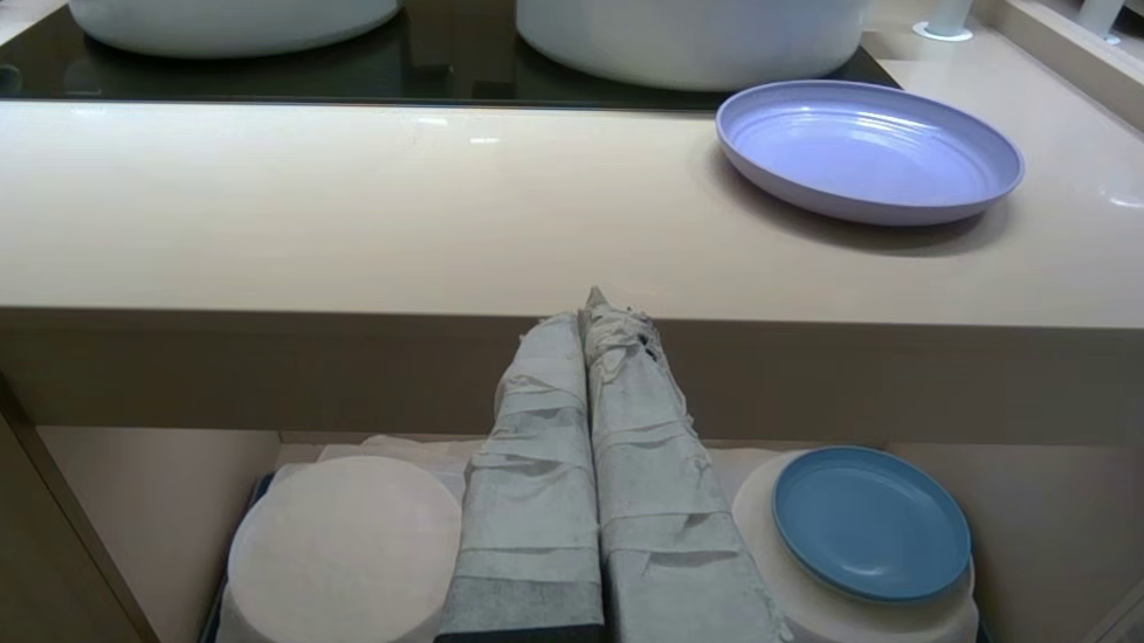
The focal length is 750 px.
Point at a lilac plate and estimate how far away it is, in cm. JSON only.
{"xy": [853, 149], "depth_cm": 53.7}
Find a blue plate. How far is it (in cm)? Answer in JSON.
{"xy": [874, 529], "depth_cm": 77.7}
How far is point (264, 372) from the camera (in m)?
0.415
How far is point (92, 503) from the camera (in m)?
0.537
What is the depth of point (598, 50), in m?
0.599
